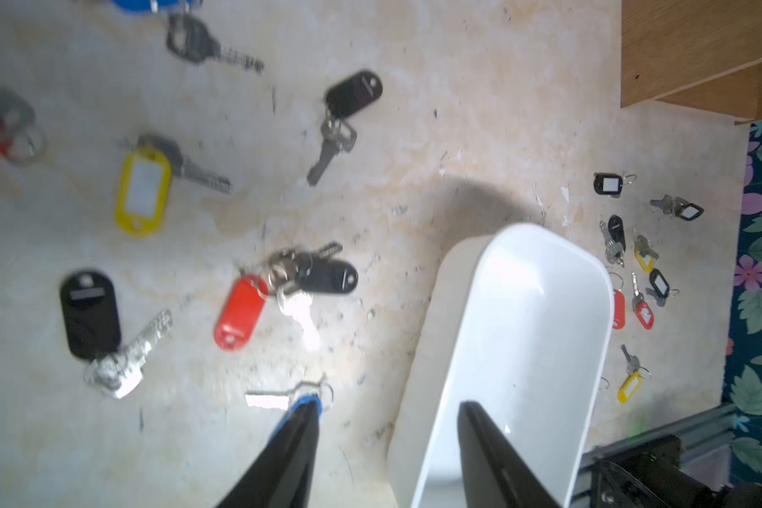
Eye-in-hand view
**Question:** which object is closer to the fingertips, the red tag seen at (244,305) or the black tag seen at (357,92)? just the name please.
**Answer:** the red tag

**Question:** If we drive the gripper forward 6 centimeters, do the fingertips stop short of the point where they'd be even with the key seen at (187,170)?
**Answer:** yep

**Question:** Consider the black tag seen at (357,92). Is the key to its right or its left in the image?
**Answer:** left

